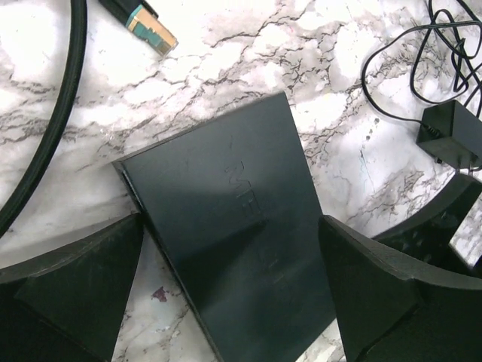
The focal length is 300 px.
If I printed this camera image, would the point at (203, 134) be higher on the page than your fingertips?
Yes
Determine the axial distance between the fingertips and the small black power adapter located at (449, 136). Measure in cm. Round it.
13 centimeters
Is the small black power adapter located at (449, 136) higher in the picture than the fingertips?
Yes
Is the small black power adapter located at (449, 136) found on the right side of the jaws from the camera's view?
Yes
